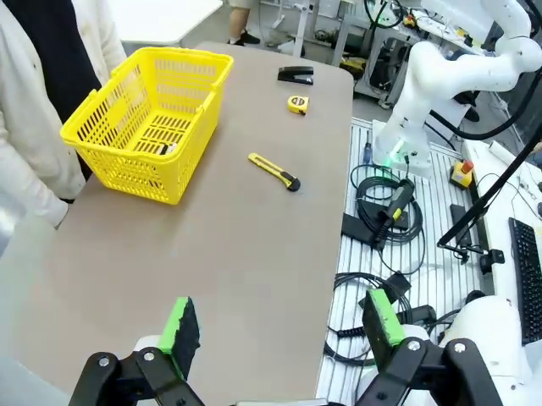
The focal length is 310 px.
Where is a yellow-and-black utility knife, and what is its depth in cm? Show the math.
Position in the image: (292, 183)
Edge pixels: (249, 156), (299, 188)
Size in the image = √((299 − 249)² + (188 − 156)²) = 59 px
Actual size ≈ 14.3 cm
Distance = focal length × actual size ÷ size in the image = 310 × 14.3 ÷ 59 = 75.1 cm
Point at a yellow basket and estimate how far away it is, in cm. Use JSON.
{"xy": [158, 103], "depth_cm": 76.5}
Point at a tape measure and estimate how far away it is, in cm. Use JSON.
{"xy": [298, 105], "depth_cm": 84.2}
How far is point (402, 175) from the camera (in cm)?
95.8
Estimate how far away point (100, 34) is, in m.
0.598
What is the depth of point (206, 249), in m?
0.587
